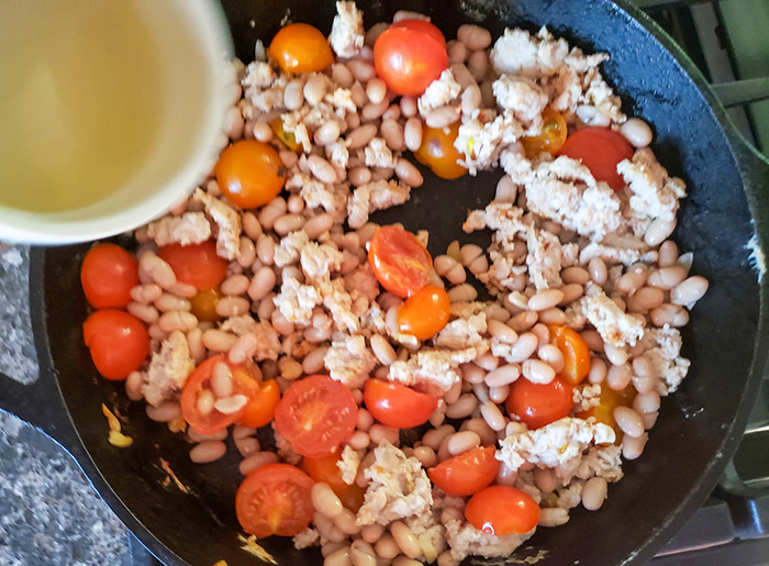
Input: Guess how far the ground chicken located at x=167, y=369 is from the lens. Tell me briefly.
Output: The z-distance from the camera to the ground chicken located at x=167, y=369 is 13.1in.
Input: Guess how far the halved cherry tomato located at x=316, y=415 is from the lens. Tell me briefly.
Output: The z-distance from the camera to the halved cherry tomato located at x=316, y=415 is 13.2in.
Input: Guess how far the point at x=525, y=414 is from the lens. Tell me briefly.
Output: The z-distance from the camera to the point at x=525, y=414 is 13.6in.
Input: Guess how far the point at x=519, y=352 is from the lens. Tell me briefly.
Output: The z-distance from the camera to the point at x=519, y=352 is 13.5in.
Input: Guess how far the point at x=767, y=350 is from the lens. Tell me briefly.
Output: The z-distance from the camera to the point at x=767, y=350 is 12.1in.
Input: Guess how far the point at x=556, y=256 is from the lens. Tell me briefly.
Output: The z-distance from the camera to the point at x=556, y=256 is 14.1in.
